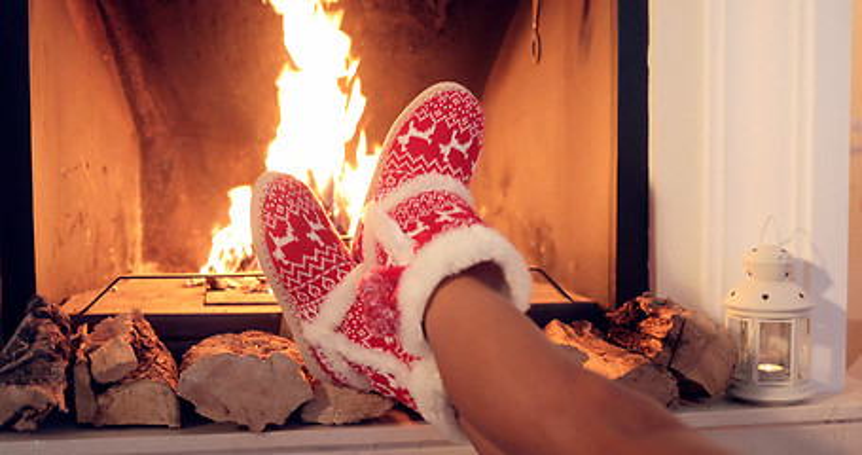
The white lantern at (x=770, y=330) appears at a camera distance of 41 in.
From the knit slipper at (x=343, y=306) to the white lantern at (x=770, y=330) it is 16 in.
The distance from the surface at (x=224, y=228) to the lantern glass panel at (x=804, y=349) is 26 in.
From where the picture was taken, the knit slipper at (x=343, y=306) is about 37 in away.
